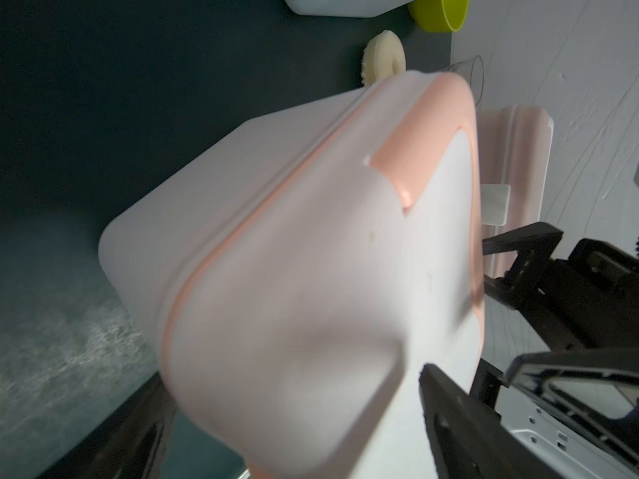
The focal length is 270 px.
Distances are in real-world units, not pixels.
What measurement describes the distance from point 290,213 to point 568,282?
21.9cm

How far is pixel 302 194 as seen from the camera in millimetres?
68

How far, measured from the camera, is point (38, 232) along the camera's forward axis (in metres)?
0.125

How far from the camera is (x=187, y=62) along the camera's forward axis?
0.166 meters

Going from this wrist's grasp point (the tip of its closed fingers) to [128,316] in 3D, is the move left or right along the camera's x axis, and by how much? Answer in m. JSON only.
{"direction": "left", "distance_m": 0.114}

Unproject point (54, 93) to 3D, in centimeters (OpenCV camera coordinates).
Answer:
(-13.3, -6.9, 12.2)

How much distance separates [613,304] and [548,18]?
0.488 m

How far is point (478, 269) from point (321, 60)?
0.222m

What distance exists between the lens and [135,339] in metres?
0.168

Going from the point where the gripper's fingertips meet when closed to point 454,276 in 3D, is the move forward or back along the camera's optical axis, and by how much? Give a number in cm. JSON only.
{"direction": "forward", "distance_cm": 2.9}

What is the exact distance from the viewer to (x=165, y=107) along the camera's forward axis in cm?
16.1

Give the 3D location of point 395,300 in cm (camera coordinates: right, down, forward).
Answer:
(2.4, 1.9, 9.1)

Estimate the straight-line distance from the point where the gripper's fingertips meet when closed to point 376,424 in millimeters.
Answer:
28

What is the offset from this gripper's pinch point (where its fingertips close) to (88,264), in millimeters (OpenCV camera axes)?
(-124, -35, 47)

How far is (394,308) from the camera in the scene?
0.301 feet

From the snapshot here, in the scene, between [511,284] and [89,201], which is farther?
[511,284]

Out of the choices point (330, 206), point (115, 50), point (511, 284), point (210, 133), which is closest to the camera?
point (330, 206)

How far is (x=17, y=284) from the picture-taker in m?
0.122

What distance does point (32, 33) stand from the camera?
113 millimetres

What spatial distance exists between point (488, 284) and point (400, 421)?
0.476ft

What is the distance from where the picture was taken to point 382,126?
0.081 m

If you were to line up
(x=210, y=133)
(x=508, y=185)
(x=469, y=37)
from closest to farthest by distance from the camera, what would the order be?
1. (x=210, y=133)
2. (x=508, y=185)
3. (x=469, y=37)

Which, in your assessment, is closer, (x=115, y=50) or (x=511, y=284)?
(x=115, y=50)

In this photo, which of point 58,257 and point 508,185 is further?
point 508,185

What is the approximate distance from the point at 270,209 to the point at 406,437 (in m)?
0.100

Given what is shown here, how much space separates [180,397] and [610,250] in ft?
0.816

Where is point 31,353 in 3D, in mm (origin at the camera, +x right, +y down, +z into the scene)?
(-151, 56, 130)
